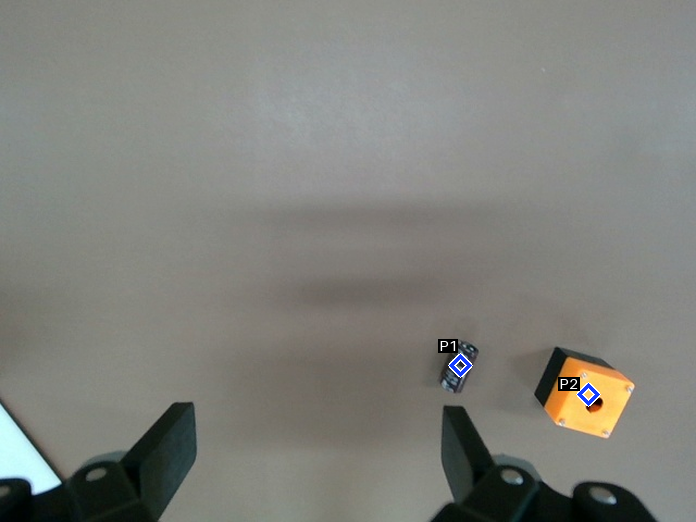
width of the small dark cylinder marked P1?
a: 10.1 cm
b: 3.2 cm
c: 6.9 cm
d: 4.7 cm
b
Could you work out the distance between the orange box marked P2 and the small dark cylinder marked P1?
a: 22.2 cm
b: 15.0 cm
b
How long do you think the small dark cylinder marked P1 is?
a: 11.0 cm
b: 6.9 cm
b
